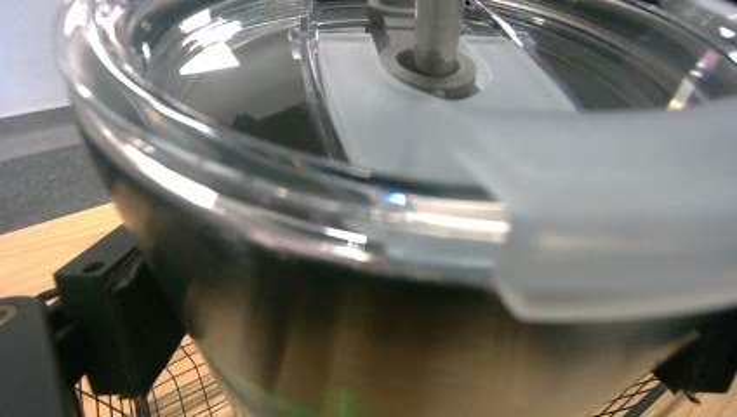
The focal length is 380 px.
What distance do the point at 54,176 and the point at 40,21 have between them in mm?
521

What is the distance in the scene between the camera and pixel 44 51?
1.309 metres

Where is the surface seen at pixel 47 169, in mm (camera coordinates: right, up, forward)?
(-1090, 134, 1270)

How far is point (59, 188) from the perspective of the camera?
121.1 centimetres

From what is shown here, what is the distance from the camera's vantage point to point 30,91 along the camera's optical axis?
4.442 feet

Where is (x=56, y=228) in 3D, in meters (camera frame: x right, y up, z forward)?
(-0.259, -0.016, 0.310)

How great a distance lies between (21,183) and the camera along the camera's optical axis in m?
1.216

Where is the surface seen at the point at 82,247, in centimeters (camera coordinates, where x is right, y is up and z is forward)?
(-22.7, -3.1, 29.7)

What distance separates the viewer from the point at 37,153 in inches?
52.12

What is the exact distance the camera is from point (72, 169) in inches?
50.37

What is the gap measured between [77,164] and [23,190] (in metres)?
0.168

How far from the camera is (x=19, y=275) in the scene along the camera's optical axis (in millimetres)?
277

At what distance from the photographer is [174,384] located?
9.03 inches

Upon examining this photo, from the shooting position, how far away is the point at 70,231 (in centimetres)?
30.8
